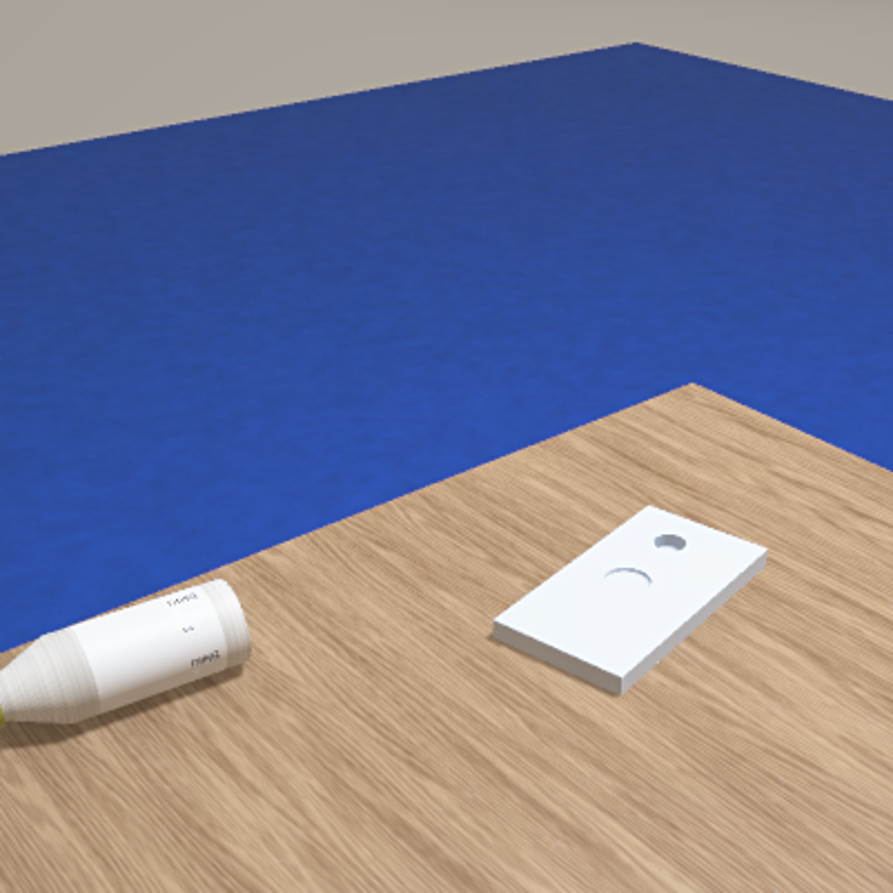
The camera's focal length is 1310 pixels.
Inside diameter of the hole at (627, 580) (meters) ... 0.032
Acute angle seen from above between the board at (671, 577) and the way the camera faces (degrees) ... 41
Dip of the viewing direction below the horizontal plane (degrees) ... 28
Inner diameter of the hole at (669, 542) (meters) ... 0.023
